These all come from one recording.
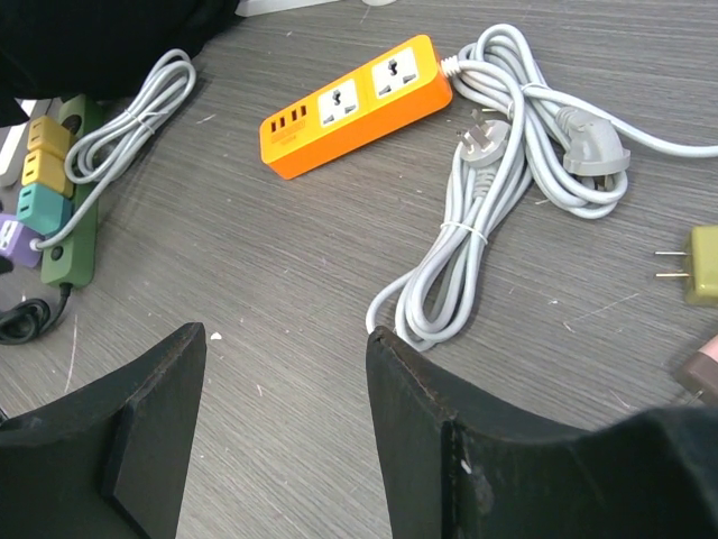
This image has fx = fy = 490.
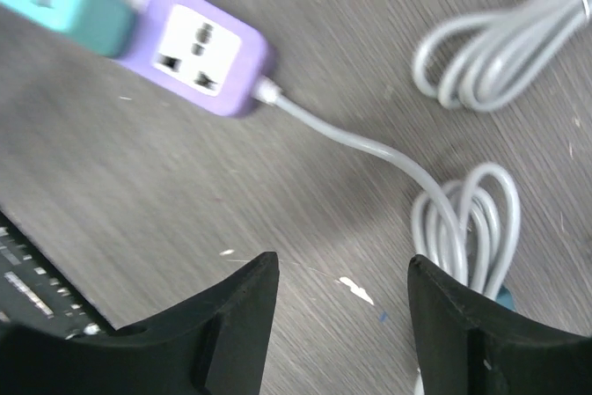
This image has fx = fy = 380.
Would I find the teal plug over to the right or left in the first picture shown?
left
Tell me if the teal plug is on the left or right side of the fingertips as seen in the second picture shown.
left
